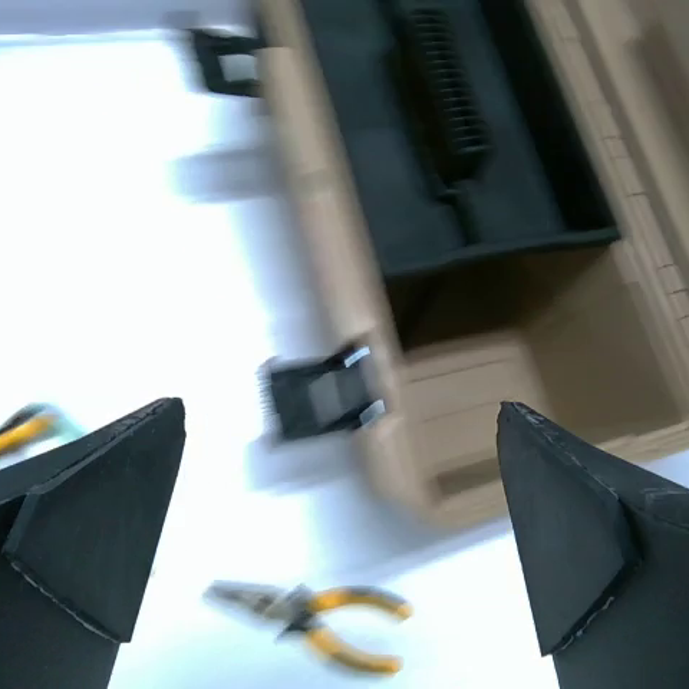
Advance the TCP 30 centimeters along its approach direction: would it remain short of the black latch at 322,395? Yes or no?
No.
How far should the hand move laterally to line up with the toolbox at 629,338? Use cm. Roughly is fine.
21 centimeters to the right.
Left or right: which way must the jaws travel to line up with the black latch at 322,395?
Left.
How far in front of the end effector tip, along its axis, is the toolbox at 629,338? Use cm. Roughly is fine.
20 centimeters.
